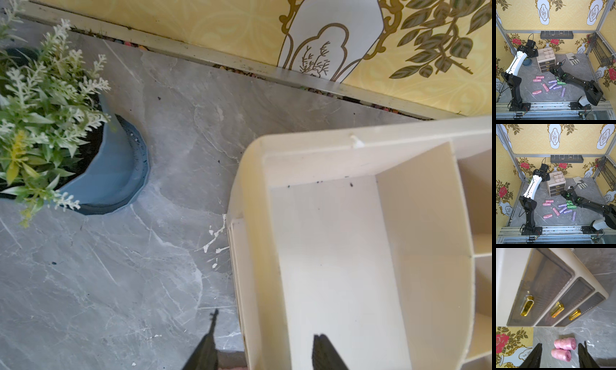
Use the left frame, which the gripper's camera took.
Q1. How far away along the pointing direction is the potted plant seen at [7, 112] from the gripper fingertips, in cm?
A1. The potted plant seen at [7, 112] is 11.2 centimetres ahead.

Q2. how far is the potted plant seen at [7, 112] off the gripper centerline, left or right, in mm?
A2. 172 millimetres to the left, more or less.

